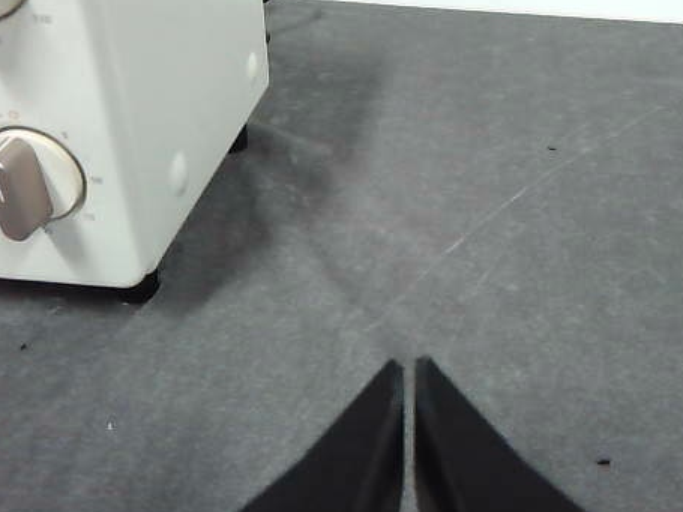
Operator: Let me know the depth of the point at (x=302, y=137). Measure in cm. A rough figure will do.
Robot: 44 centimetres.
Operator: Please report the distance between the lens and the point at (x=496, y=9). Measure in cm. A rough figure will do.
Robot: 65 centimetres.
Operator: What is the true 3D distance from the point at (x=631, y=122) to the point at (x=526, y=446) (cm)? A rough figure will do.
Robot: 30 centimetres.
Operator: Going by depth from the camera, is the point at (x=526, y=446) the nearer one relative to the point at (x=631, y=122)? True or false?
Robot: True.
